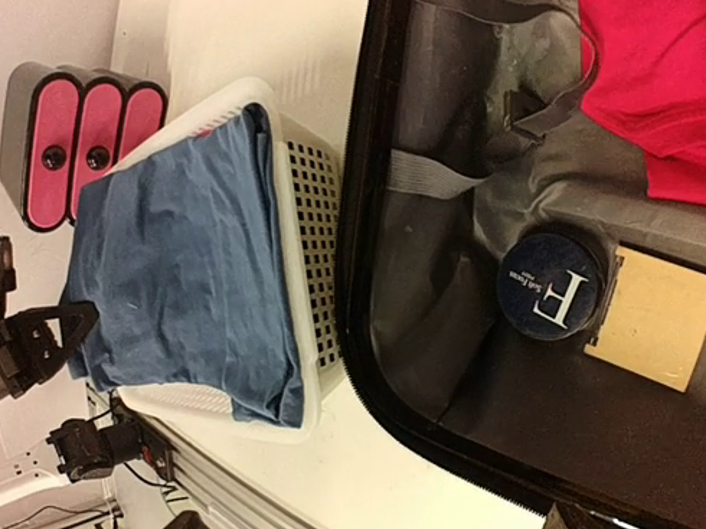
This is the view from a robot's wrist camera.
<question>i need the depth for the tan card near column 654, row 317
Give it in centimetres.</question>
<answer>24.2 centimetres.</answer>
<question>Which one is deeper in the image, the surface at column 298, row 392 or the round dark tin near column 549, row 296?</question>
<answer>The surface at column 298, row 392.</answer>
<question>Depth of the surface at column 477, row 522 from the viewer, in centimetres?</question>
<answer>35.7 centimetres.</answer>
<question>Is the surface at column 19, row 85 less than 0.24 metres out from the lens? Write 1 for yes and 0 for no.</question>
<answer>0</answer>
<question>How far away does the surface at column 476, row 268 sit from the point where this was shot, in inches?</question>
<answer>12.4 inches.</answer>
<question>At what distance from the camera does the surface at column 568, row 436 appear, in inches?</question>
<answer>9.0 inches.</answer>
